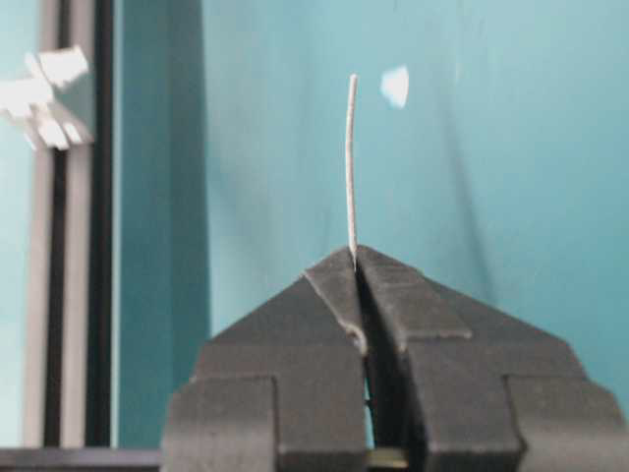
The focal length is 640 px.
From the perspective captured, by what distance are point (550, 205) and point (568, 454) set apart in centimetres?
16.5

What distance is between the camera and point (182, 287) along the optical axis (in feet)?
0.749

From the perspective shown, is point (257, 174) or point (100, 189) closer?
point (100, 189)

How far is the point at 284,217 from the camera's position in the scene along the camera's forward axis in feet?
0.758

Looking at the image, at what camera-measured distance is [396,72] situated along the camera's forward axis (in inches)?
9.45

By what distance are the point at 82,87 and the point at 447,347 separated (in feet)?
0.518

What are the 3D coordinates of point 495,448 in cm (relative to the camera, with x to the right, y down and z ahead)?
(2.0, 2.2, 7.0)

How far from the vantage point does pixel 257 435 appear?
2.75 inches

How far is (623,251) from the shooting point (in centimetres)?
21.4

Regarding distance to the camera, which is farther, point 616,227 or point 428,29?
point 428,29

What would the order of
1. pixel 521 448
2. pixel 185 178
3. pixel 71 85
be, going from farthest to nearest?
pixel 185 178
pixel 71 85
pixel 521 448

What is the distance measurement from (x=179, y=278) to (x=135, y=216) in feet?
0.099

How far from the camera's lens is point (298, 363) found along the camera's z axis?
8.1 cm

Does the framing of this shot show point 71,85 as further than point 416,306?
Yes

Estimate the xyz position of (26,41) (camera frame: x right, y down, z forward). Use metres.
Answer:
(-0.117, -0.084, 0.262)

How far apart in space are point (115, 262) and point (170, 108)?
0.066 m

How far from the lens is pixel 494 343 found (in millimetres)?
87

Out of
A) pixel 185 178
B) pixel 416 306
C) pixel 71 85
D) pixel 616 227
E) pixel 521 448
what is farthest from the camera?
pixel 185 178

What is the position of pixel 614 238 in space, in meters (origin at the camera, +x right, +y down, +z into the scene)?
(0.103, -0.002, 0.215)

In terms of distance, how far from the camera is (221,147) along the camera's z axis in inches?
9.48

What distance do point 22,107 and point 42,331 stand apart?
0.066 metres

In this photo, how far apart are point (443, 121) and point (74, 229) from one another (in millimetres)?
133

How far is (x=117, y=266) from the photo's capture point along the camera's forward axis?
22.2 cm
